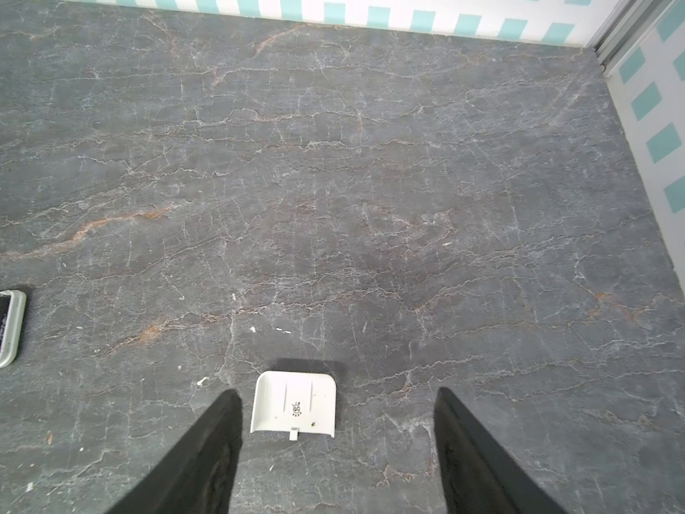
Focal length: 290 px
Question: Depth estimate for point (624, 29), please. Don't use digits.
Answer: thirty-five centimetres

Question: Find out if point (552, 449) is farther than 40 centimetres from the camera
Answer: no

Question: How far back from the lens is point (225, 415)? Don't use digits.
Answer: eight centimetres

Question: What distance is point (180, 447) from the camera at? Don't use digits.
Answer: seven centimetres

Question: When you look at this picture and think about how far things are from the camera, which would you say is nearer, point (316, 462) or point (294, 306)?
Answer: point (316, 462)

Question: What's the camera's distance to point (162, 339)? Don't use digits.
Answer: twenty-two centimetres

